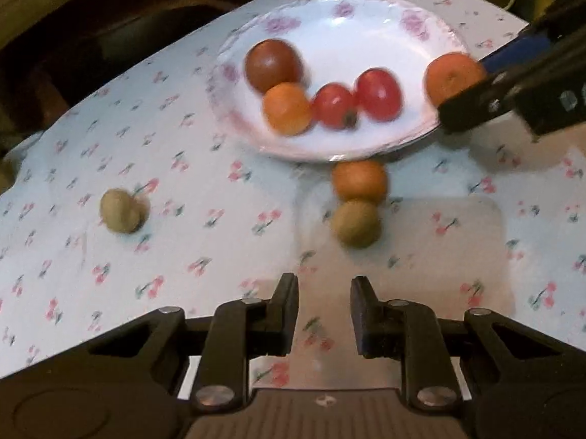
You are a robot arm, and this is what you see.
[request] Suppose the image is mirrored across its horizontal midline. Is the pebbled orange citrus @ (452, 77) then right or left of centre?
[reply] right
[request] If this photo were rotated 180 degrees, which would then sit nearer the top edge, the brownish-green round fruit @ (355, 223) or the dark brownish-red round fruit @ (273, 65)?
[reply] the brownish-green round fruit
[request] In a coordinate system for this image where y increases upward, would the small orange citrus @ (286, 108) get a lower y value than the brownish-green round fruit @ (355, 223)?
[reply] no
[request] If someone who confuses left with right were asked to point at the object on the left here, which would they point at, the dark brownish-red round fruit @ (273, 65) or the pebbled orange citrus @ (452, 77)?
[reply] the pebbled orange citrus
